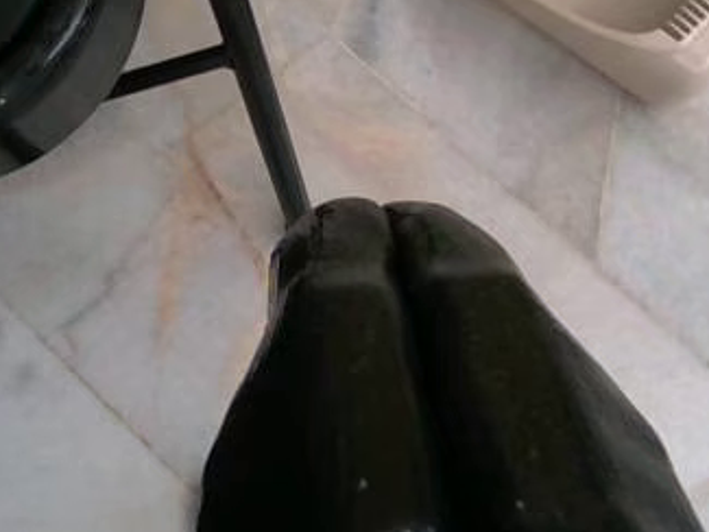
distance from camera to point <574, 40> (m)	0.60
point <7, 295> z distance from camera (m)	0.63
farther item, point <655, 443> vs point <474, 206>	point <474, 206>
